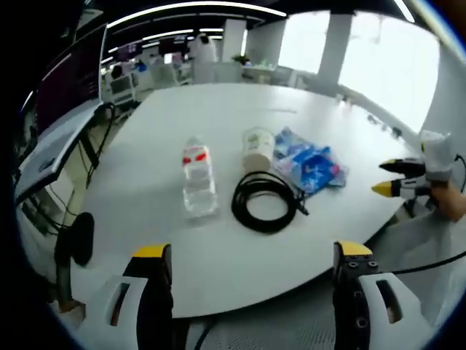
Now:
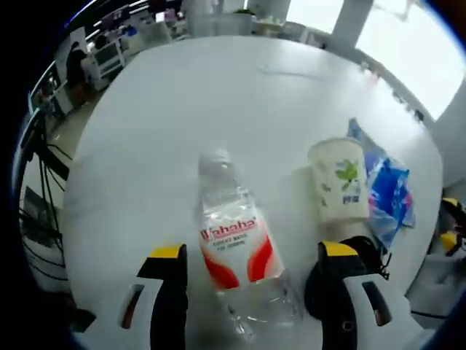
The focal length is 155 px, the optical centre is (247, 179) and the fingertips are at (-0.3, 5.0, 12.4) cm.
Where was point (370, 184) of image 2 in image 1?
[291, 157]
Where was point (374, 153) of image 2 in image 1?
[302, 143]
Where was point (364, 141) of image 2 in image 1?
[295, 138]
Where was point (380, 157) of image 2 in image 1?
[306, 145]
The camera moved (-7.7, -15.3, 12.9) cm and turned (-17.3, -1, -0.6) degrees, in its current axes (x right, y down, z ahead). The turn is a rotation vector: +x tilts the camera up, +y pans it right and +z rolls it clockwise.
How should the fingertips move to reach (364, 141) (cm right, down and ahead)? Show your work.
Match in image 1: (295, 138)
Lens distortion: too large to triangulate
Depth by eye: about 21.9 cm
Right of the camera: about 21.4 cm
Down from the camera: about -6.9 cm
From the fingertips = (right, down, depth) - fingertips = (21.4, -6.9, 21.9) - (-0.3, 5.0, 12.4) = (21.7, -11.9, 9.5) cm
Would closing now pinch that exact spot? no
